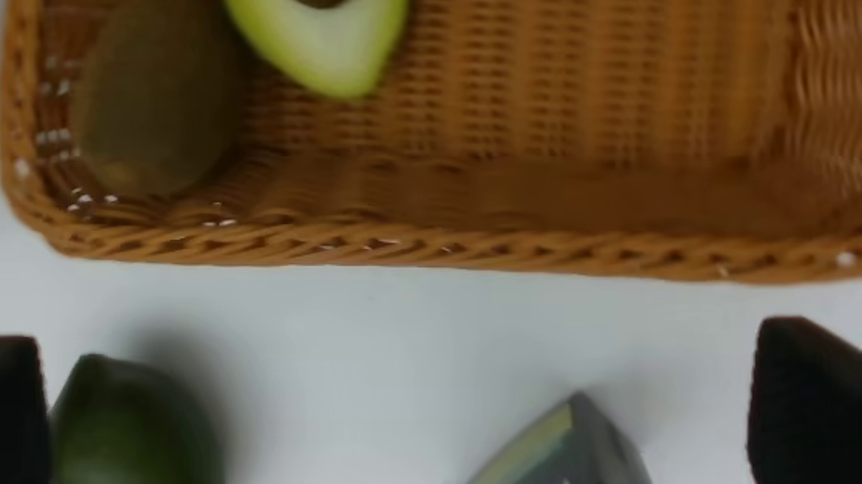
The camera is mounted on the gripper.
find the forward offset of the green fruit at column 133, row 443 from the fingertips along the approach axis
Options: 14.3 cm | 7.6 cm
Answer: 14.3 cm
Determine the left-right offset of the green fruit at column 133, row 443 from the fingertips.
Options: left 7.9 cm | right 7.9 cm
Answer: left 7.9 cm
